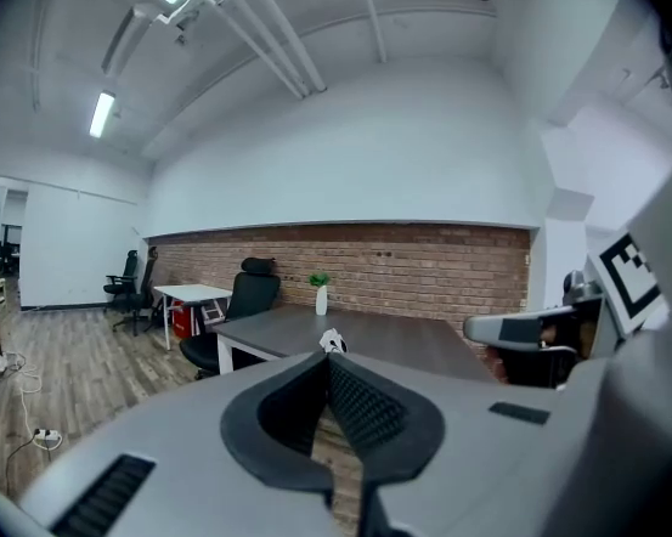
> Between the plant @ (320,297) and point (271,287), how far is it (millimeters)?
Estimated: 483 millimetres.
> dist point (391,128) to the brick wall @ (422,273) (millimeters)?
Close to 1121 millimetres.
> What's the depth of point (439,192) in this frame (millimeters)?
Close to 1080 millimetres.
